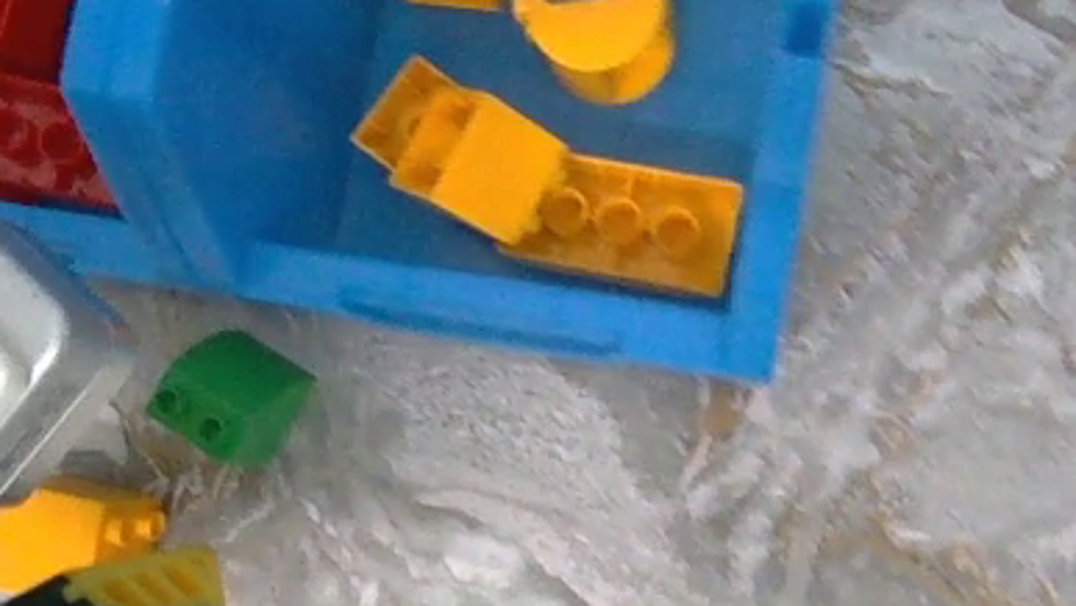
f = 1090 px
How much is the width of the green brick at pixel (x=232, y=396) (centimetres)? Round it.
4
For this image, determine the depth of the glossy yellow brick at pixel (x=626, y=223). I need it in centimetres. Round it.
31
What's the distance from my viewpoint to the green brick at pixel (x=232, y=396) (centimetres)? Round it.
32
